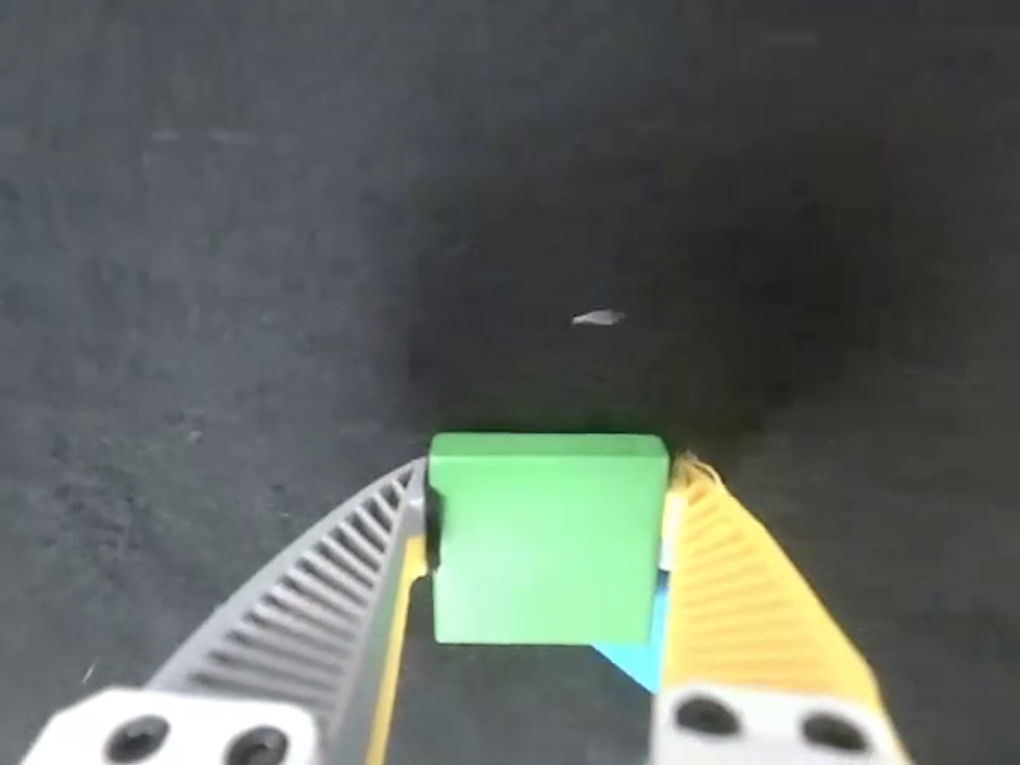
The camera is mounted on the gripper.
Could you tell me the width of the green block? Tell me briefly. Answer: It's about 3.4 cm across.
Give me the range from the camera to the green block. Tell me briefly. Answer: Roughly 11.4 cm.
